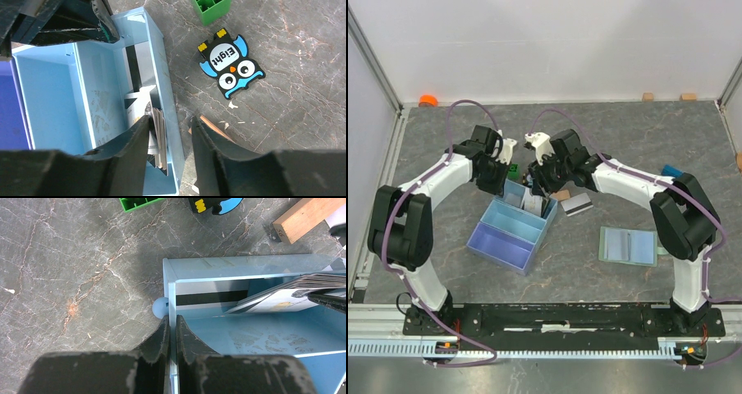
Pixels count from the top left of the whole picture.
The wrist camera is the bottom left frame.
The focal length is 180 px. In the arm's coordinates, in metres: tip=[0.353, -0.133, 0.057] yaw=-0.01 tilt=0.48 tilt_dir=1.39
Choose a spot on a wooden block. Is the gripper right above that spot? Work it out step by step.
Wooden block: pixel (306, 216)
Spot straight below the gripper: (169, 296)
Offset right in the picture ≈ 0.122 m
Offset up in the picture ≈ 0.079 m
Picture right, in the arm's axes = (cos(yaw), sin(yaw)) = (cos(-0.01), sin(-0.01)) = (1.000, -0.010)
Picture up, in the arm's axes = (-sin(yaw), cos(yaw)) = (0.010, 1.000)
Move = offset right * picture right + offset up * picture up = 0.122 * (1.000, -0.010) + 0.079 * (0.010, 1.000) = (0.123, 0.078) m
New position = tip + move = (0.353, -0.133) + (0.123, 0.078) = (0.476, -0.055) m
Distance to move = sqrt(0.123^2 + 0.078^2) = 0.146 m
Lined up (within 0.02 m)? 0.146 >= 0.02, so no
